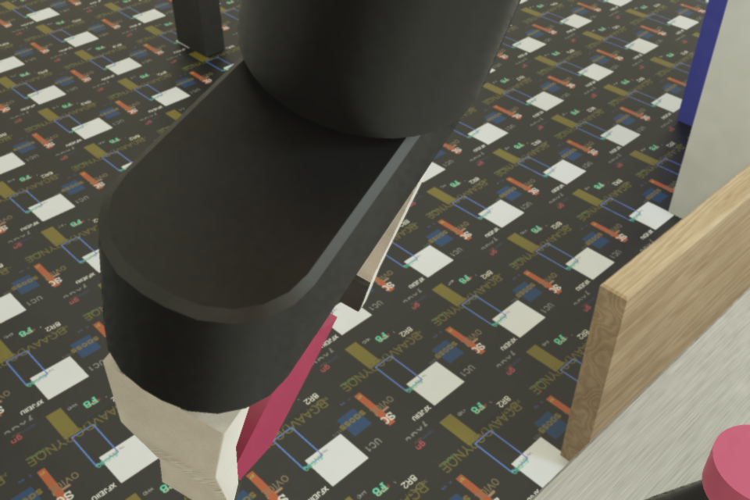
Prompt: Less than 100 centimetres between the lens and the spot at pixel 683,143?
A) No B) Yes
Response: A)

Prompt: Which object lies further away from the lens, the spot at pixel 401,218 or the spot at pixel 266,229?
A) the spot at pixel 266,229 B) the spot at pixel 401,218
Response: B)

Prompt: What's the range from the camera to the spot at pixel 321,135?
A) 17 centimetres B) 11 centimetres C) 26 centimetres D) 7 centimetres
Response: A)

